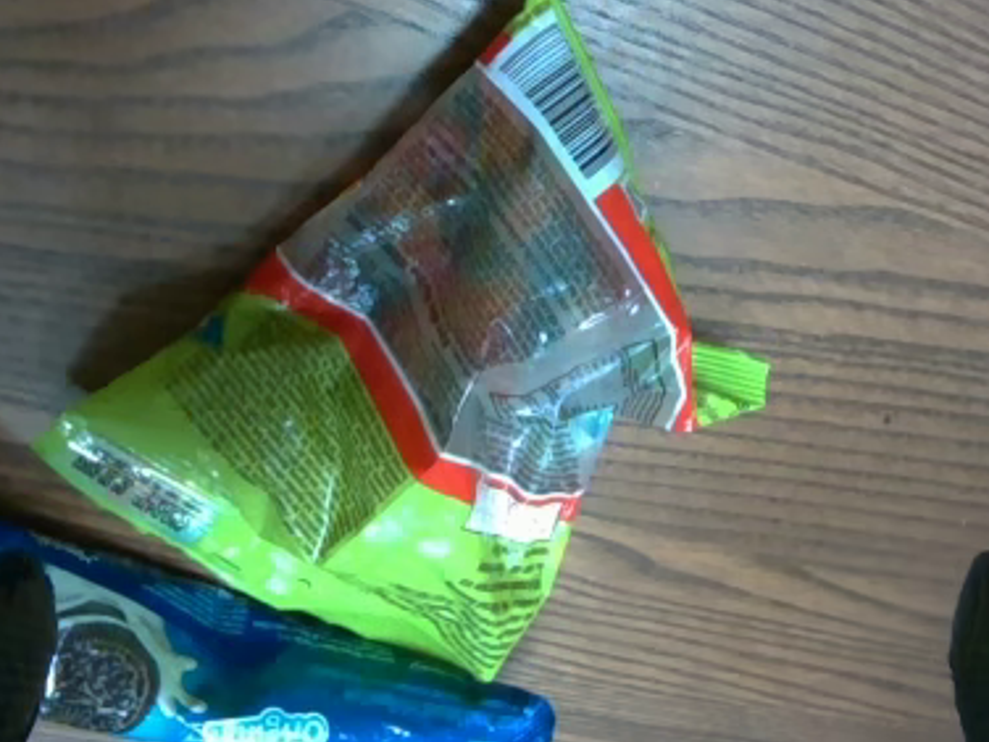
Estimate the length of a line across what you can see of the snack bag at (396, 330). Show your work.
True size ≈ 10.7 cm
Endpoints: (303, 228), (569, 520)
Size in pixels = sqrt((569 - 303)^2 + (520 - 228)^2) = 395 px
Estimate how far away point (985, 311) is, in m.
0.263
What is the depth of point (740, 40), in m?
0.223
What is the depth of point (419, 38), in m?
0.209
